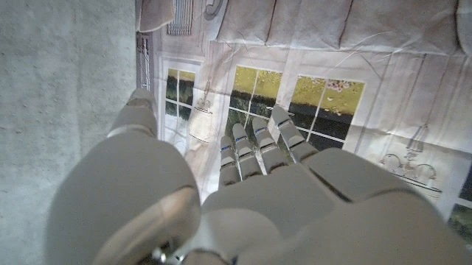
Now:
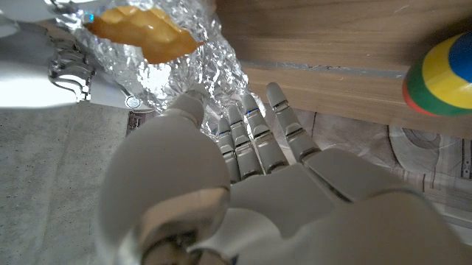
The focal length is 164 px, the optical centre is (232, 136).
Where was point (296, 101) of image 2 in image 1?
out of view
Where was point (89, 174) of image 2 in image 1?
[108, 100]
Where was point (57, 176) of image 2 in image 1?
[79, 98]
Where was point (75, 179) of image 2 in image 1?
[96, 104]
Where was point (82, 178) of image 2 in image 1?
[102, 104]
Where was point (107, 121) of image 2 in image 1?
[115, 44]
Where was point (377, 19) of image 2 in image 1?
out of view
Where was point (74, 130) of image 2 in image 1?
[84, 51]
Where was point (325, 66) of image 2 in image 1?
out of view
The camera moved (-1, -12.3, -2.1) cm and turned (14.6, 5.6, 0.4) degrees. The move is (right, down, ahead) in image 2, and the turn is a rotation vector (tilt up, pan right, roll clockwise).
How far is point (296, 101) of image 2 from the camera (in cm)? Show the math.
Match in image 1: out of view, so can't triangulate
Estimated depth ≈ 42.1 cm
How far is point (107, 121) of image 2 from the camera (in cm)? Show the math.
Match in image 1: (115, 44)
Lens distortion: small, but non-square pixels can throw off triangulation
Estimated depth ≈ 80.0 cm
